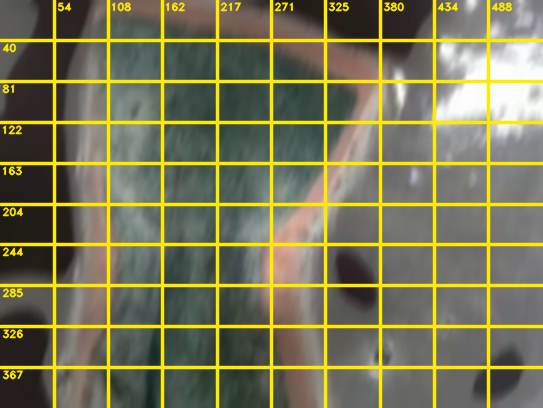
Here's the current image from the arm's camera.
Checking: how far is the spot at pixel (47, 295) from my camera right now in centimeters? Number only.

19.5

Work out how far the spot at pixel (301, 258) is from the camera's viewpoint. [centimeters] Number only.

18.3

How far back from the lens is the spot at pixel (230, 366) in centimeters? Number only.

17.2

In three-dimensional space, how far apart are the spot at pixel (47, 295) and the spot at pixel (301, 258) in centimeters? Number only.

5.8

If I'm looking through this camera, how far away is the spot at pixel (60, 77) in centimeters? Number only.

18.8

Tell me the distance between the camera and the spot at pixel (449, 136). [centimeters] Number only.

18.5

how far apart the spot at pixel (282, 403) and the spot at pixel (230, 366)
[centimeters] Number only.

1.3

